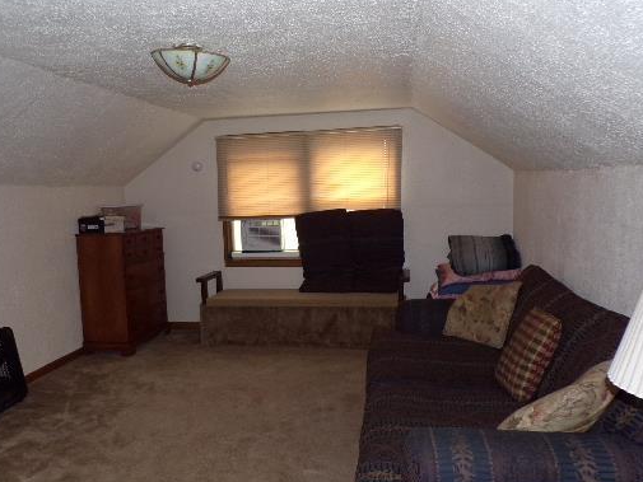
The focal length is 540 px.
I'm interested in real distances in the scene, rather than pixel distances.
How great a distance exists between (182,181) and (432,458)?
4.40m

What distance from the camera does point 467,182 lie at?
16.8 ft

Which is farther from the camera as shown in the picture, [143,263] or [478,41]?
[143,263]

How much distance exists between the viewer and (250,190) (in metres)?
5.35

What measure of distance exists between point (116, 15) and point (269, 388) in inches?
106

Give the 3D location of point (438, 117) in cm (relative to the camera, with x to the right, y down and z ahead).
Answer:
(98, -103, 463)

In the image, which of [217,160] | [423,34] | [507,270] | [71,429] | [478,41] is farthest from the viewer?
[217,160]

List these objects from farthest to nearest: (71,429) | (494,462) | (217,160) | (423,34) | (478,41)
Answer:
(217,160) → (71,429) → (423,34) → (478,41) → (494,462)

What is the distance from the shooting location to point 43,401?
3720mm

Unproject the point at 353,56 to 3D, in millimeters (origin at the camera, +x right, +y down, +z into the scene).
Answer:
(171, -1008, 2991)

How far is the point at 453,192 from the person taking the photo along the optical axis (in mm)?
5158

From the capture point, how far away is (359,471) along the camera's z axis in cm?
186

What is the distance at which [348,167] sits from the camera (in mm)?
5196

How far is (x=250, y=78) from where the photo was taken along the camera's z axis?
11.2 feet

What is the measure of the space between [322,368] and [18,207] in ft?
8.82

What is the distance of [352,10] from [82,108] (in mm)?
2178

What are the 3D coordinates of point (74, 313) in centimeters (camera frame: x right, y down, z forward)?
(-221, 65, 471)

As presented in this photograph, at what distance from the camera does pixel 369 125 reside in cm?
515

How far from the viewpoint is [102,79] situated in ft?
10.4

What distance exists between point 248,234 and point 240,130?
106 centimetres

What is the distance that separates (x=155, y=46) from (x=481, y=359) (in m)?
2.36

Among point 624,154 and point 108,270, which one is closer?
point 624,154

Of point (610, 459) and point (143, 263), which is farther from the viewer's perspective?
point (143, 263)
